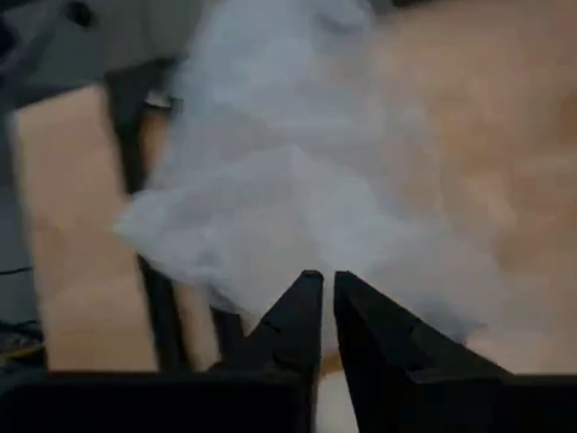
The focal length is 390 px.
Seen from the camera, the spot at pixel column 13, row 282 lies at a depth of 116.0 cm.
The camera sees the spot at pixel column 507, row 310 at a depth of 32.2 cm.
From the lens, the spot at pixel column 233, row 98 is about 33.6 cm away.
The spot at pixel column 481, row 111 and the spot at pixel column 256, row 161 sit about 20.3 cm from each other.
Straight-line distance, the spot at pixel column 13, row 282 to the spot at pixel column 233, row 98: 117.3 cm.
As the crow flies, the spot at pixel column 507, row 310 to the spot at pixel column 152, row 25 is 128.8 cm.
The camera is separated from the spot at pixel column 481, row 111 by 34.2 cm.
